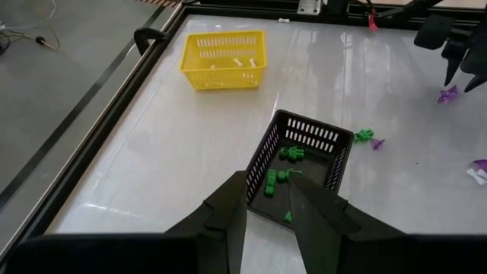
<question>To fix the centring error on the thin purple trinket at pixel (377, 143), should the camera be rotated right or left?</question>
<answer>right</answer>
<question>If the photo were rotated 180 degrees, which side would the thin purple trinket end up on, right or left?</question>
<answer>left</answer>
